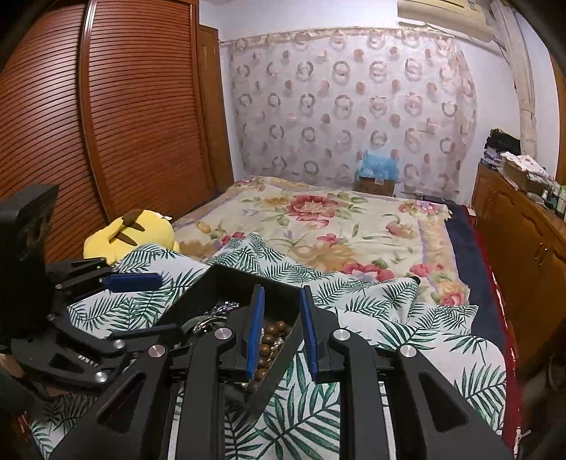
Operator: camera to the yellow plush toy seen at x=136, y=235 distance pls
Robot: 61.2 centimeters.
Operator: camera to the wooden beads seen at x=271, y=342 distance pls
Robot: 19.5 centimeters.
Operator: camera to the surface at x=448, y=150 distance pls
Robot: 136.2 centimeters.
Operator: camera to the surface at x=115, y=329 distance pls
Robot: 22.7 centimeters.
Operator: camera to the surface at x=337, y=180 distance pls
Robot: 197.5 centimeters.
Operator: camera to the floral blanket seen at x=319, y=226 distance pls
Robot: 95.5 centimeters.
